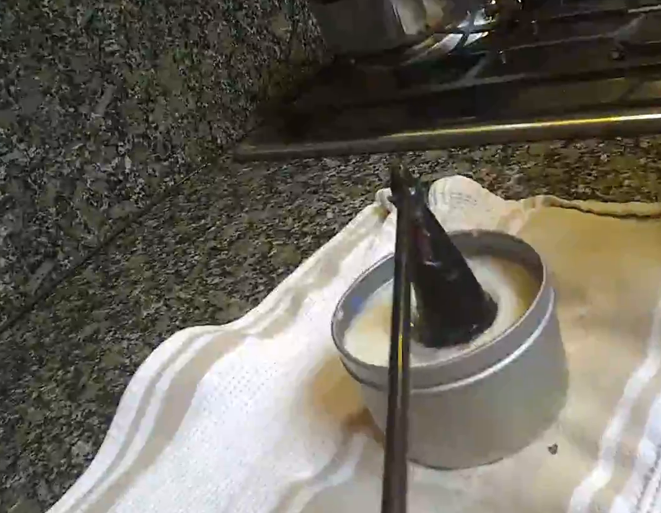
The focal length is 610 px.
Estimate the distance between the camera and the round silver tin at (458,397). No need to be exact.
Approx. 0.19 m.
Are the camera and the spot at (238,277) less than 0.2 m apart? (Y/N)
N.
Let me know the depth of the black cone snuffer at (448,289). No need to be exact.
Approx. 0.20 m.
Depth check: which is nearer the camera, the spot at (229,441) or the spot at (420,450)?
The spot at (420,450).
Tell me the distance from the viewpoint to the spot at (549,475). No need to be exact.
Approx. 0.19 m.
